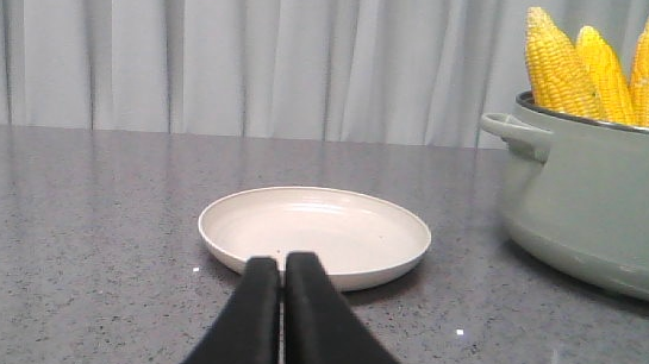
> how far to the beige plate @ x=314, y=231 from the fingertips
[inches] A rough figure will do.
17
